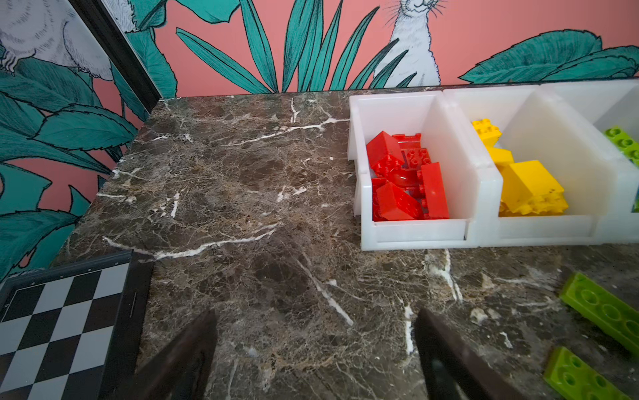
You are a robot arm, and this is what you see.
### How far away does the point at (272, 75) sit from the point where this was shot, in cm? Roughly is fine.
I'd say 46 centimetres.

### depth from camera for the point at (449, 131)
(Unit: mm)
Roughly 258 millimetres.

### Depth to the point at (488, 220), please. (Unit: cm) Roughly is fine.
Maybe 22 centimetres.

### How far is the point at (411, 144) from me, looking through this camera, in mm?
It's about 331 millimetres away.

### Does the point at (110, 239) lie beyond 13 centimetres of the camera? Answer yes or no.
Yes

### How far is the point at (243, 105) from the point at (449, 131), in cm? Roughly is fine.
Straight line: 36 centimetres.

